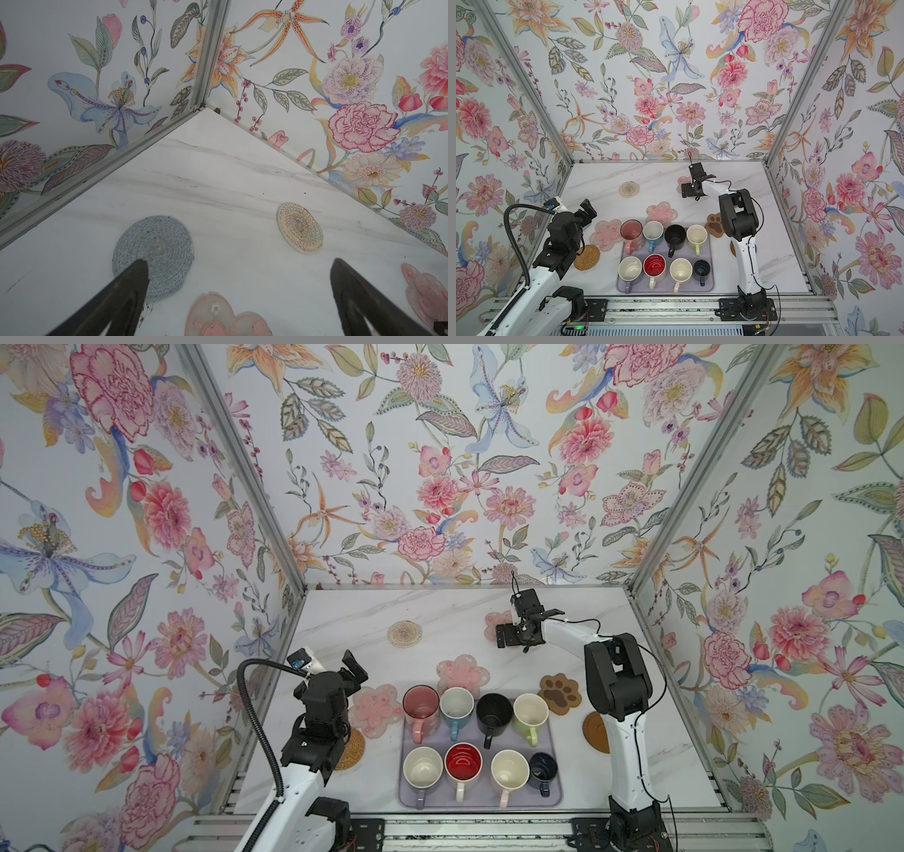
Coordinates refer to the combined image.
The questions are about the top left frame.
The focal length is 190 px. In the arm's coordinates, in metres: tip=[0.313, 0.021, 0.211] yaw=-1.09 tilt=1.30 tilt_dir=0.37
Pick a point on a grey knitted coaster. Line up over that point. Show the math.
Grey knitted coaster: at (153, 249)
Going straight down, the gripper lands at: (178, 334)
Offset right in the image ≈ -0.054 m
Offset up in the image ≈ 0.085 m
Image right, in the arm's axes = (cos(yaw), sin(yaw)) = (cos(-1.09), sin(-1.09)) = (0.462, -0.887)
Image up, in the arm's axes = (-sin(yaw), cos(yaw)) = (0.887, 0.462)
Move = offset right × image right + offset up × image up = -0.054 × (0.462, -0.887) + 0.085 × (0.887, 0.462) = (0.050, 0.087) m
Target = tip + move = (0.313, 0.021) + (0.050, 0.087) = (0.363, 0.108) m
Length of the move = √(0.050² + 0.087²) = 0.100 m
Lined up already (within 0.02 m)? 0.100 ≥ 0.02, so no
